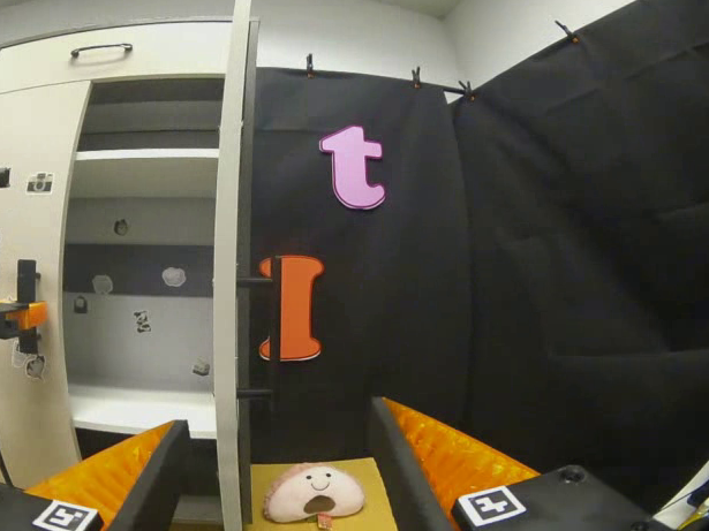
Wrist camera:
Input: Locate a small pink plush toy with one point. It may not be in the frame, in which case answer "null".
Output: (317, 493)
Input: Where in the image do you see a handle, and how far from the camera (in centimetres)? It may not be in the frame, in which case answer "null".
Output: (100, 47), 28.9 cm
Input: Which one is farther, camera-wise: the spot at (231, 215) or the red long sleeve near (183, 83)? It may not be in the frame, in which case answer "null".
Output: null
